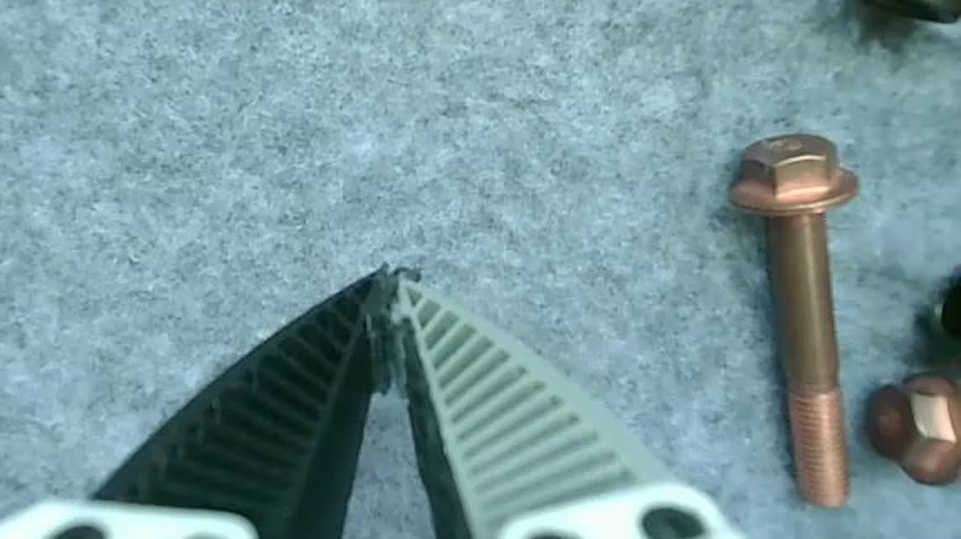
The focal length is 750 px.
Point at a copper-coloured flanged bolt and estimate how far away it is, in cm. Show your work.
Position in the image: (914, 417)
Opposite edges: (913, 376), (913, 477)
Apparent span = 477 - 376 = 101 px
Real span: about 1.8 cm
Distance = focal length * real span / apparent span = 750 * 1.8 / 101 = 13.4 cm
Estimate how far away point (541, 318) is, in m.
0.149
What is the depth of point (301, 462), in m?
0.090
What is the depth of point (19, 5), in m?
0.143
